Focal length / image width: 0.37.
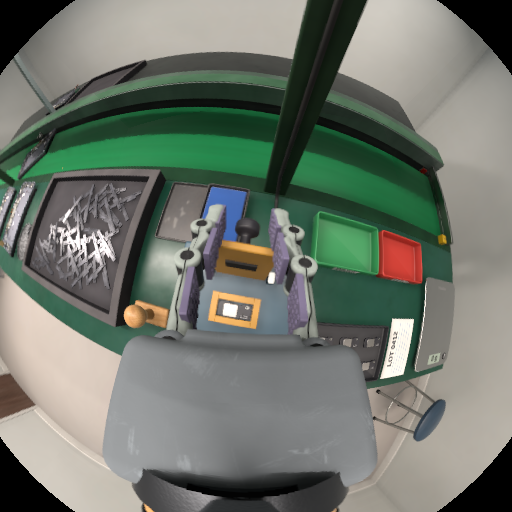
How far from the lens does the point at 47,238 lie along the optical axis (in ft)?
0.82

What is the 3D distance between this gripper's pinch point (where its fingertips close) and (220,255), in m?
0.04

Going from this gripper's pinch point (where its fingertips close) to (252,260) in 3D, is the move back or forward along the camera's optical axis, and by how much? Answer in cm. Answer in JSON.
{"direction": "forward", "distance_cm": 2.4}

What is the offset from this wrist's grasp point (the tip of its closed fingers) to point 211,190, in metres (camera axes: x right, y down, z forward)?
(-0.070, -0.093, 0.164)

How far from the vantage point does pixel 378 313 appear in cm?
29.4

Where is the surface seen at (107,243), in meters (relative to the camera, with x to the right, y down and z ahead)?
(-0.266, -0.022, 0.265)

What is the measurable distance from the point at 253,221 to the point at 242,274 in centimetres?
7.5

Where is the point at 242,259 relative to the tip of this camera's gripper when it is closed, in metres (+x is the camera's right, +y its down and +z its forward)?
(-0.005, 0.022, 0.026)

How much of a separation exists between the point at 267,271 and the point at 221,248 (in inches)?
2.31

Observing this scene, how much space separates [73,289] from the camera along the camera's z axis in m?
0.24

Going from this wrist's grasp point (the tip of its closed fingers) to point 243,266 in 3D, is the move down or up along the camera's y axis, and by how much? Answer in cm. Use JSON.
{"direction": "down", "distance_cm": 2.9}

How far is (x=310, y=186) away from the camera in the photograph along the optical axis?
0.35 m

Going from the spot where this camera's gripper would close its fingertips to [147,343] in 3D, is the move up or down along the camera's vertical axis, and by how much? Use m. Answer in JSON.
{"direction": "down", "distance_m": 0.044}

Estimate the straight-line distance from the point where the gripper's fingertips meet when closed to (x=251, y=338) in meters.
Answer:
0.10

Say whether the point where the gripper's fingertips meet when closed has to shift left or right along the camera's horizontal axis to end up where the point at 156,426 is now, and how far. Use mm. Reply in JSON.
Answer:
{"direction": "left", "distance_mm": 17}

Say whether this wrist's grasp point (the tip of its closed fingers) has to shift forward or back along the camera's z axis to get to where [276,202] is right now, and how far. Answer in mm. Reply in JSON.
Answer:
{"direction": "forward", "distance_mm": 176}

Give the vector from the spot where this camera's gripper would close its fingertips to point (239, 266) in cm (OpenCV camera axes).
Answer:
(-0.9, 2.9, 3.7)

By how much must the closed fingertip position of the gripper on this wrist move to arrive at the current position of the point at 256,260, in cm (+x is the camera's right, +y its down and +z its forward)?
(0.7, 2.3, 2.2)

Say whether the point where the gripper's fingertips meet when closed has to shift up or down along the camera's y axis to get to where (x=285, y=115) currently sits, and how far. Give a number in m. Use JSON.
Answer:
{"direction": "up", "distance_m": 0.130}

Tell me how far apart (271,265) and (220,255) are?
0.150ft
